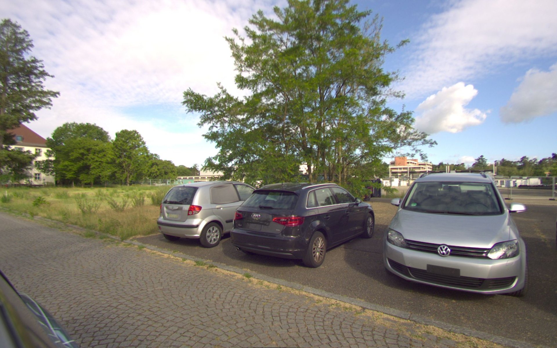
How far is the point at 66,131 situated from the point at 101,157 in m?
26.6

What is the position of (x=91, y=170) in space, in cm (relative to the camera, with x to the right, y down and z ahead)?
(-4194, -48, 6660)

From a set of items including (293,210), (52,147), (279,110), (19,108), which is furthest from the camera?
(52,147)

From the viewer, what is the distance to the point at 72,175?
210 feet

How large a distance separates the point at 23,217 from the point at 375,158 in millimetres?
16119

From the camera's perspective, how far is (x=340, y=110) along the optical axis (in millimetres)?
11624

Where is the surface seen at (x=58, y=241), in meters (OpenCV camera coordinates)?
(-5.62, 1.73, 7.53)

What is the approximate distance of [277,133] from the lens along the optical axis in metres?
14.3

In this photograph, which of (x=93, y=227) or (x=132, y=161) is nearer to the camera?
(x=93, y=227)

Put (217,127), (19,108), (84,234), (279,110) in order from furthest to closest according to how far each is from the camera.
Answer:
1. (19,108)
2. (217,127)
3. (279,110)
4. (84,234)

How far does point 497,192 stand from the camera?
5.05 m

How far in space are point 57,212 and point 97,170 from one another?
55307 millimetres

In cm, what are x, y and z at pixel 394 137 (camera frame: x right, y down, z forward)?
(617, -177, 1486)

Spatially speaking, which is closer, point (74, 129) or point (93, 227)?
point (93, 227)

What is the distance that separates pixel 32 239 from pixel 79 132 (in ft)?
276

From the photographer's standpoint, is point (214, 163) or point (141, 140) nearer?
point (214, 163)

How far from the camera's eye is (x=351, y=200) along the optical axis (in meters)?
6.62

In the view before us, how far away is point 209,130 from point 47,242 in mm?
6233

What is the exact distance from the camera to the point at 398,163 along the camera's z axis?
47.3 feet

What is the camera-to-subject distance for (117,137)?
56254mm

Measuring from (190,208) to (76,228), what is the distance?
5753mm

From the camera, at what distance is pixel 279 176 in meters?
11.7

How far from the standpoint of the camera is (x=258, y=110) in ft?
34.8
